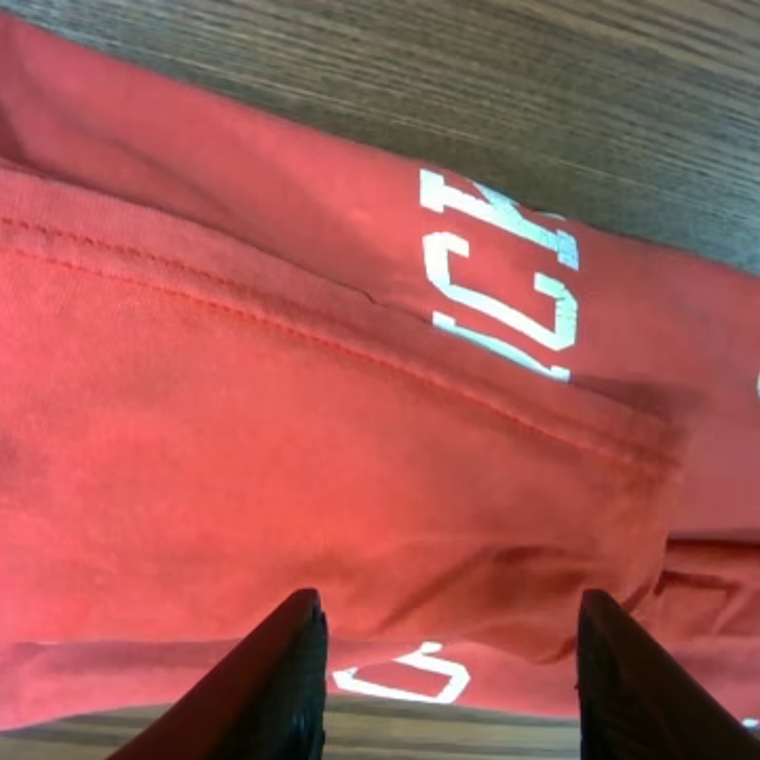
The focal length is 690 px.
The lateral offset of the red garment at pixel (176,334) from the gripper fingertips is 6 cm left.
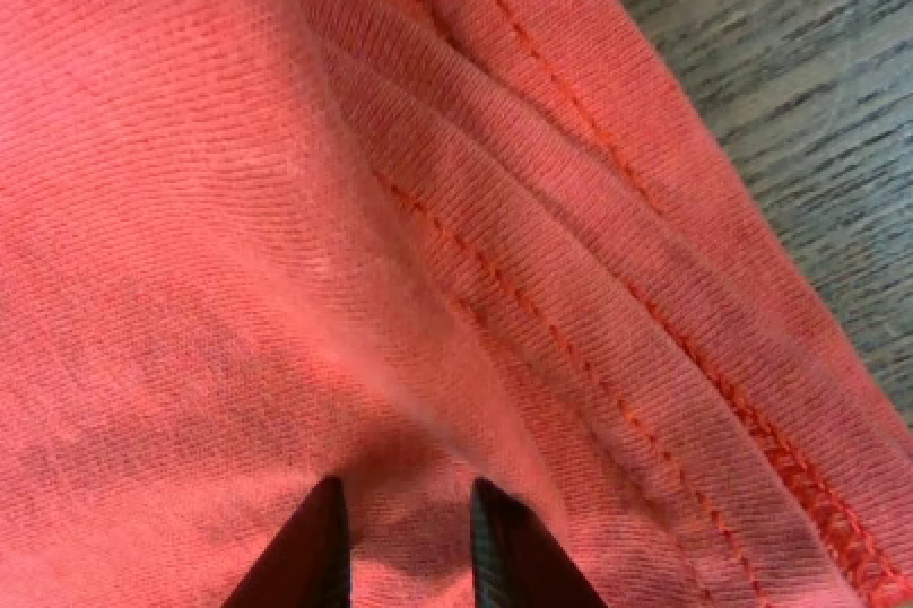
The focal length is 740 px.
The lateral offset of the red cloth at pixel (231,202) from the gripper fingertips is 2 cm left.
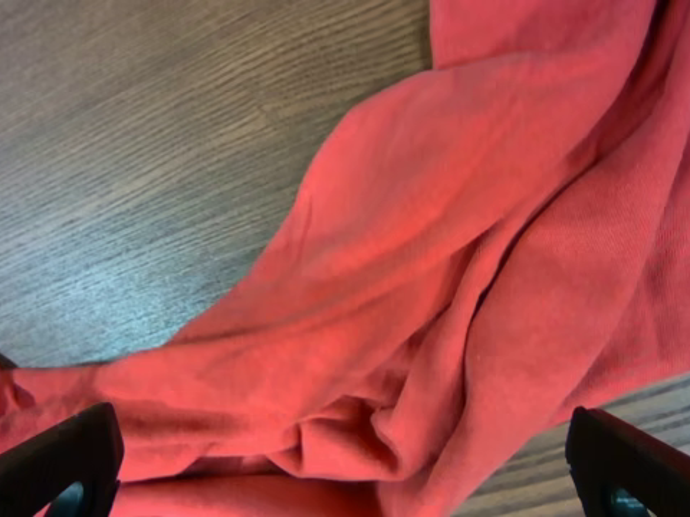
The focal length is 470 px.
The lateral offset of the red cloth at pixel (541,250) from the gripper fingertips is 6 cm right.
